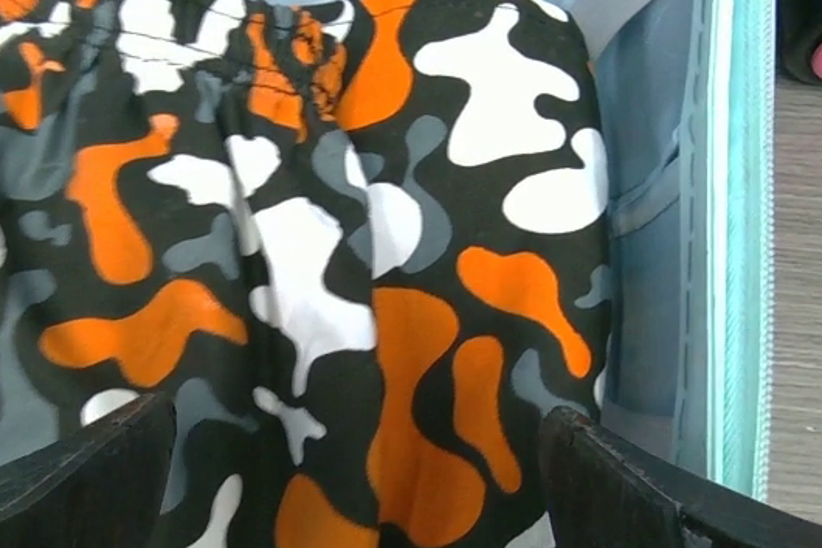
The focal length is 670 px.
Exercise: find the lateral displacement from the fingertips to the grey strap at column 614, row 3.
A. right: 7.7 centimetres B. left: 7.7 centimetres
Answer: A
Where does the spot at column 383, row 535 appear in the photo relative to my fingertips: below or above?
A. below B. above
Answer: A
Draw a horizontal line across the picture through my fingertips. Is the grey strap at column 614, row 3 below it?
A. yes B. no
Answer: B
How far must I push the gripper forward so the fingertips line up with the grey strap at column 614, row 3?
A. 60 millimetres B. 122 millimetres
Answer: B
